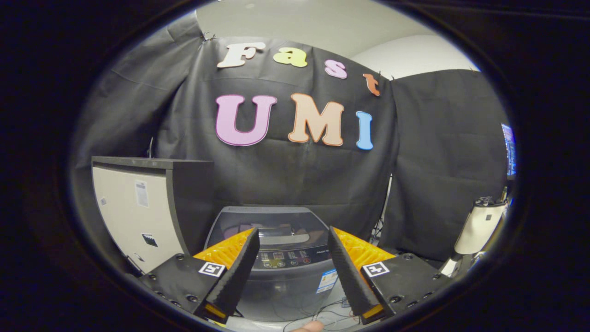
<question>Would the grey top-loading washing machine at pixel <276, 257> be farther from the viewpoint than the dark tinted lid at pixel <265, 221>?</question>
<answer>No.</answer>
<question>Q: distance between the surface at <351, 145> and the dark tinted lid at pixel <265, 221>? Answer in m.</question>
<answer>Approximately 0.577m.</answer>
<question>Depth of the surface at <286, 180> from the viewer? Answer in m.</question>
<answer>Approximately 0.637m.</answer>
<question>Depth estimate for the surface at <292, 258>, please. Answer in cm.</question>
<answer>Approximately 31.9cm.</answer>
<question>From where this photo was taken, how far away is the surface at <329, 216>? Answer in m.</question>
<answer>Approximately 0.723m.</answer>
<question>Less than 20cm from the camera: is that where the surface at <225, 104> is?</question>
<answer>No.</answer>
